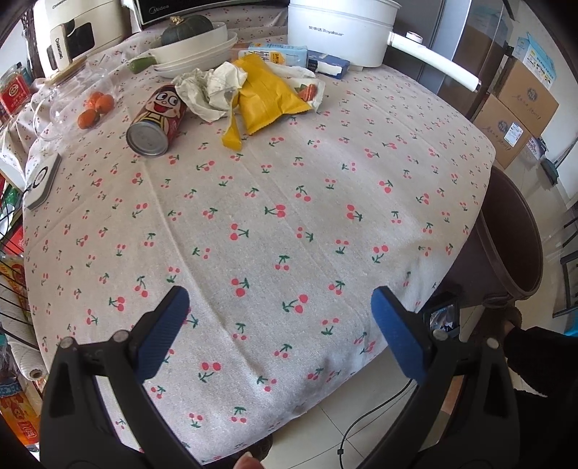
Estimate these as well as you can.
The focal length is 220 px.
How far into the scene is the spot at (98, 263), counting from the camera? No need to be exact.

The depth is 6 inches.

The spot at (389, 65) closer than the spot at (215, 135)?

No

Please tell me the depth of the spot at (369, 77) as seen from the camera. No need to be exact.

13 inches.

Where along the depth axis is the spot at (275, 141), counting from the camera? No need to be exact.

Estimated at 9 inches.

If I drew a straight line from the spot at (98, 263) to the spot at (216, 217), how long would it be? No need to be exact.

Approximately 5 inches.

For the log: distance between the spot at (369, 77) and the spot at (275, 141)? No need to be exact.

It's about 11 inches.

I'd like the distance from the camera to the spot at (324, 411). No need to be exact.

About 13 inches.

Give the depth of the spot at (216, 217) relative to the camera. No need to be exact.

7 inches from the camera.

